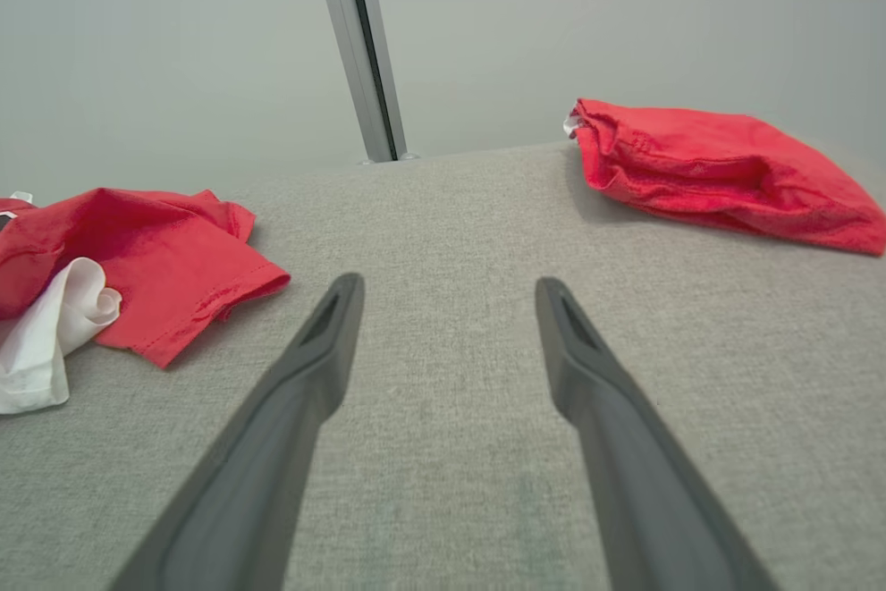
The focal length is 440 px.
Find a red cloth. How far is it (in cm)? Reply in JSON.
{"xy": [709, 169], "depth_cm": 23.2}
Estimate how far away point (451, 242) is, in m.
0.261
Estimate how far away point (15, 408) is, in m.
0.192
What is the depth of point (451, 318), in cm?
21.0
